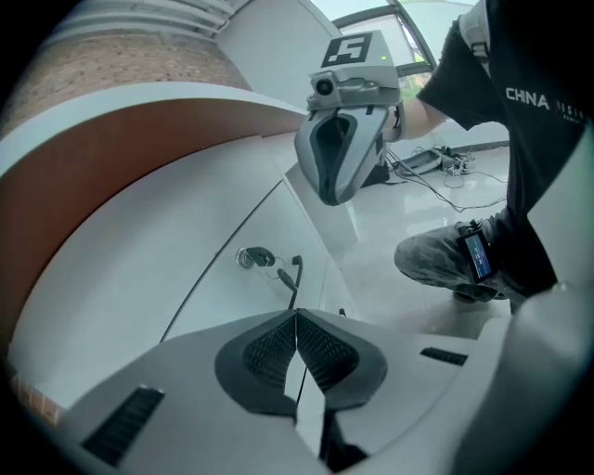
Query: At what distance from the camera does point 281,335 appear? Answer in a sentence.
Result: Point 281,335 appears at a camera distance of 8.5 cm.
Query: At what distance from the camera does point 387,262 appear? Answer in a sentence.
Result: Point 387,262 appears at a camera distance of 68.9 cm.
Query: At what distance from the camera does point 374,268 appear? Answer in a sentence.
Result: Point 374,268 appears at a camera distance of 70.6 cm.
